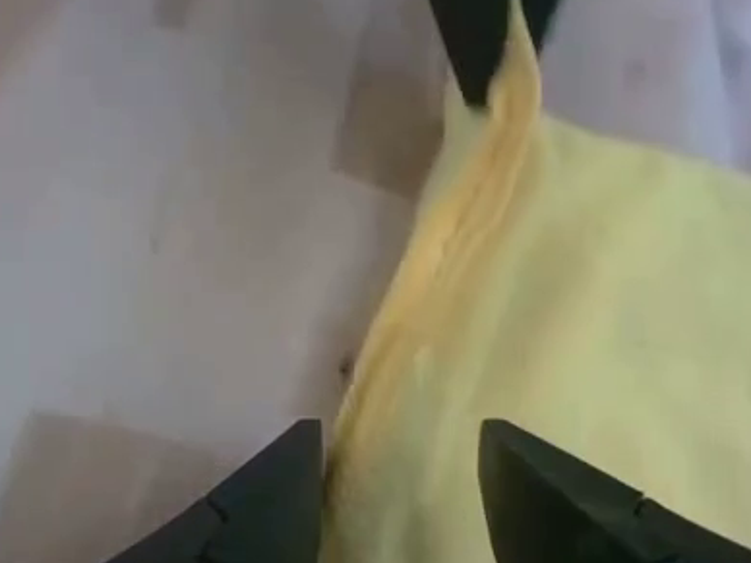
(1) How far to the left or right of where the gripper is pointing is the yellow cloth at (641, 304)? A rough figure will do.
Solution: 7 cm to the right
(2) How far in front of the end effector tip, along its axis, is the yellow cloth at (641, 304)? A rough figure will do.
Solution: 6 cm
